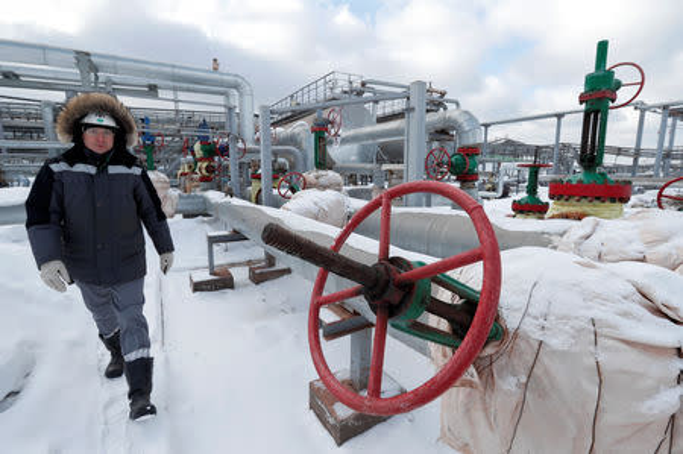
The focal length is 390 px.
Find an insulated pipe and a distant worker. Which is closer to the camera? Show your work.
Insulated pipe: pixel (443, 233), depth ≈ 287.4 cm
Distant worker: pixel (102, 233), depth ≈ 221.3 cm
Comparison: 221.3 < 287.4
Closer to the camera: distant worker
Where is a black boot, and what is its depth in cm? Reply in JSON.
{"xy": [140, 387], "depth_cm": 224.7}
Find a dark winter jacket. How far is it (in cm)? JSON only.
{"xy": [96, 216], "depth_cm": 219.6}
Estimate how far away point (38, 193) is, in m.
2.095
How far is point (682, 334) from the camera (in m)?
1.104
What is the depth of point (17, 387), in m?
2.272
